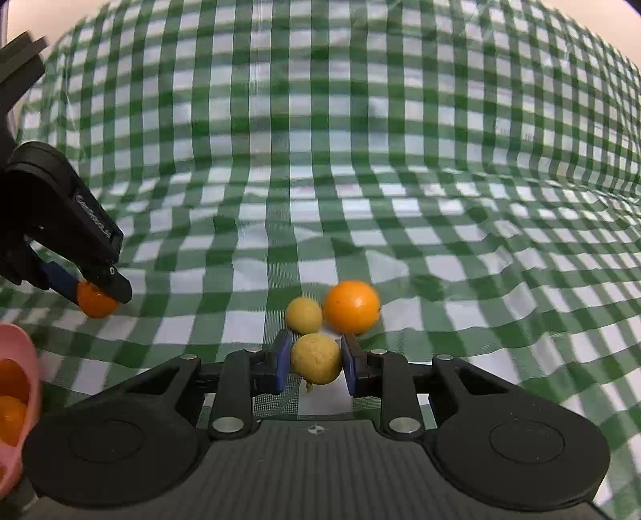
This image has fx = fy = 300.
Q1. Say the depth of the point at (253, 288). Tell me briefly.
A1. 24.6 centimetres or so.

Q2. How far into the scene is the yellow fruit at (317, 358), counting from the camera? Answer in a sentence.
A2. That's 12.1 centimetres.

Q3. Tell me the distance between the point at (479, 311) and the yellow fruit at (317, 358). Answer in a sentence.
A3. The distance is about 16.2 centimetres.

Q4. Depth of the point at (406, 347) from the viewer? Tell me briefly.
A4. Roughly 19.4 centimetres from the viewpoint.

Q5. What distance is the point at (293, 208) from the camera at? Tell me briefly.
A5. Close to 34.8 centimetres.

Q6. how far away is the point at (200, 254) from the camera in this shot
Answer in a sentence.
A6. Its depth is about 28.1 centimetres.

